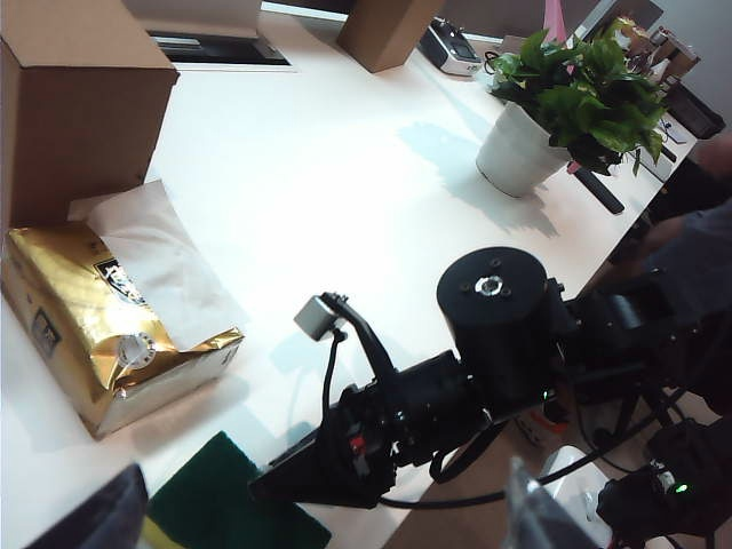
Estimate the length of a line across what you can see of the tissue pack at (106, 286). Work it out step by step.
Real size ≈ 13.7 cm
Opposite edges: (68, 223), (174, 398)
Size in the image = √((174 − 68)² + (398 − 223)²) = 205 px
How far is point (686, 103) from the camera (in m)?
2.248
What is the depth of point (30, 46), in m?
0.271
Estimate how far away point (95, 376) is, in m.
0.309
